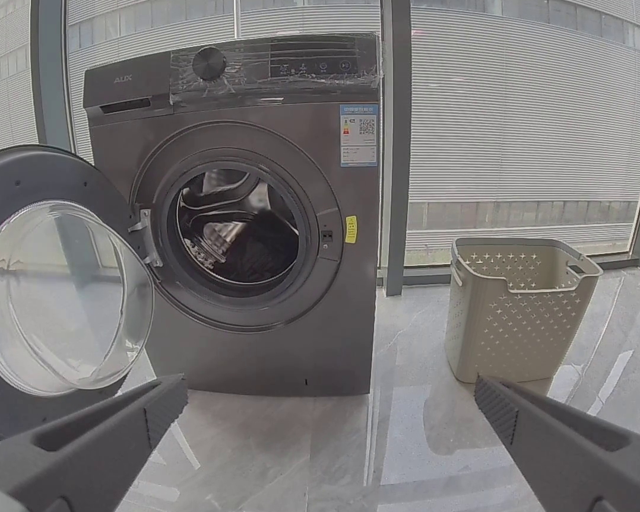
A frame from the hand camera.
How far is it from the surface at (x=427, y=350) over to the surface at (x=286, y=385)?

44.9 cm

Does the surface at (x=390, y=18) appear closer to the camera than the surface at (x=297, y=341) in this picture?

No

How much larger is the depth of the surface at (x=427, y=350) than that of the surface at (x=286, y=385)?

16.6 cm

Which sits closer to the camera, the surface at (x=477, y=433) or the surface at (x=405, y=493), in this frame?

The surface at (x=405, y=493)

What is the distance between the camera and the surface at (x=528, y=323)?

67.2 cm

